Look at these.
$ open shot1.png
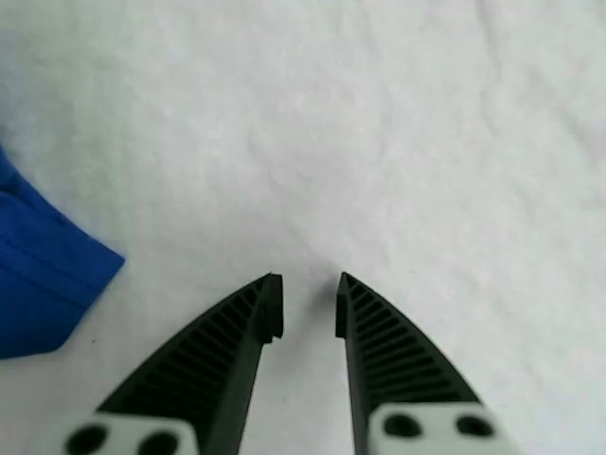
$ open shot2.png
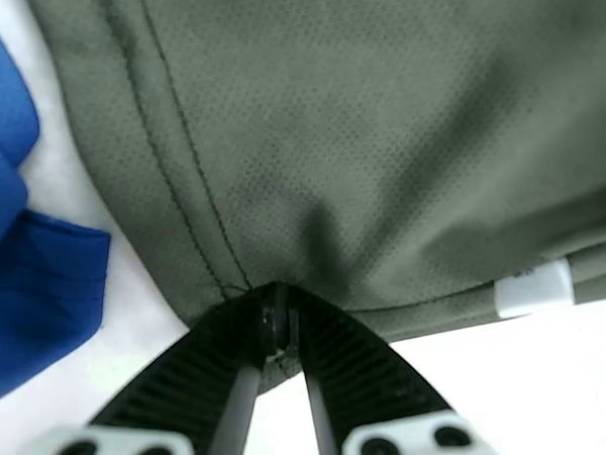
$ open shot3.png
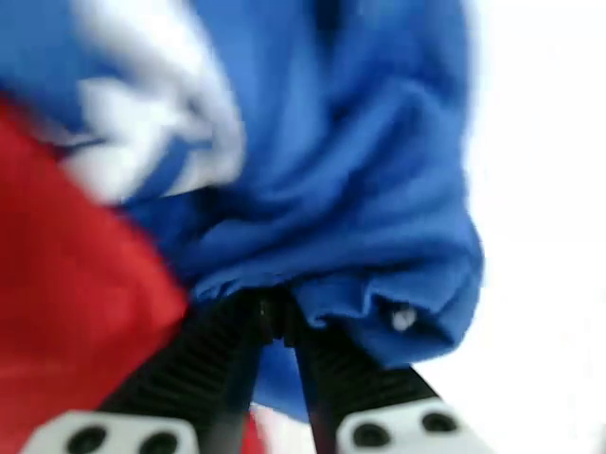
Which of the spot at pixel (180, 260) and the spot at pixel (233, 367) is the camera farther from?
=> the spot at pixel (180, 260)
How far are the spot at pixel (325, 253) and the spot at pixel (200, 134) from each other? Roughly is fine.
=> about 0.04 metres
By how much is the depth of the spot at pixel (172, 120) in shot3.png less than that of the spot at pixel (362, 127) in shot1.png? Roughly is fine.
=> 0.04 metres
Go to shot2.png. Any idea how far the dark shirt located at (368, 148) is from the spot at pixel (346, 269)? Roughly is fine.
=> about 0.04 metres
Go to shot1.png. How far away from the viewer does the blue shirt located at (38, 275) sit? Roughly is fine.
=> about 0.13 metres
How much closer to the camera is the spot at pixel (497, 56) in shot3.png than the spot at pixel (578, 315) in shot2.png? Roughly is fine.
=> 0.07 metres
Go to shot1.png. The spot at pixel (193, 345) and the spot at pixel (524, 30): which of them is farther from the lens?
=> the spot at pixel (524, 30)
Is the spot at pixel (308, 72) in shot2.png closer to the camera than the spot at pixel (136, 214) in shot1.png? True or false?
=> true
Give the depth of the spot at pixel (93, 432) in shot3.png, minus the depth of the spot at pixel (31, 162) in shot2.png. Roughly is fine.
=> -0.07 metres
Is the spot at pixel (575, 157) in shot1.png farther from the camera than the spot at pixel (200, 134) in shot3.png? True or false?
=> true
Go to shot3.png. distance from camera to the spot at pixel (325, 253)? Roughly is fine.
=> about 0.11 metres
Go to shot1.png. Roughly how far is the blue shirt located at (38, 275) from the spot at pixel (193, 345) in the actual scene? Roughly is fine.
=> about 0.06 metres
